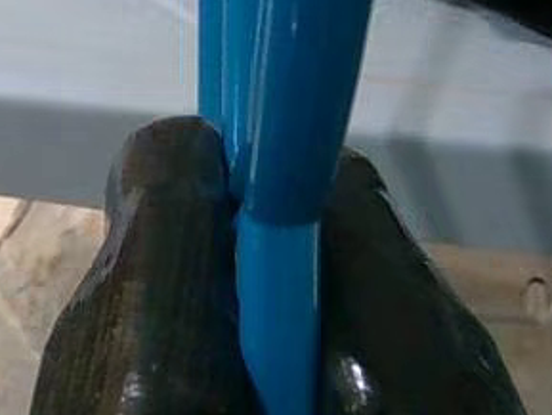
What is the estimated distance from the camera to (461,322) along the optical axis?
0.068 m

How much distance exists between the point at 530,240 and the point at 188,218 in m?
0.218

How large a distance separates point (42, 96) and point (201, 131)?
0.176 m

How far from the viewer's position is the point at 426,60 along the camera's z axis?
11.44 inches

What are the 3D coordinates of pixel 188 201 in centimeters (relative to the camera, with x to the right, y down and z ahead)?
(-0.8, -0.1, 7.3)

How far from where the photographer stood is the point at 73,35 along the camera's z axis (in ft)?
0.923

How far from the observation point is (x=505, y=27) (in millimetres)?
319

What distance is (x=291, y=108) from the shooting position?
0.197 feet

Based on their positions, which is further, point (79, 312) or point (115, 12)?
point (115, 12)

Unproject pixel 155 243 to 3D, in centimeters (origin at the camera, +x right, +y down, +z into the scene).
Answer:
(-1.1, 0.3, 6.9)

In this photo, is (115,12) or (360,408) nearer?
(360,408)

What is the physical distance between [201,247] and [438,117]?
0.203 meters

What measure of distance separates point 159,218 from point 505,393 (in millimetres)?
32

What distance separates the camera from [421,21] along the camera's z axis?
315 millimetres

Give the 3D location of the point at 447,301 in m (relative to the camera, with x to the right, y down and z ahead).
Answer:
(0.014, 0.008, 0.069)

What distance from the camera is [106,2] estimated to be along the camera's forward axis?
0.307 m

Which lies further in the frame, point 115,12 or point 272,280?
point 115,12

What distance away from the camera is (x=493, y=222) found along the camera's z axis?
267 millimetres

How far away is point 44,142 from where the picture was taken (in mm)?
254

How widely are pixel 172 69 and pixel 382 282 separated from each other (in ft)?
0.694
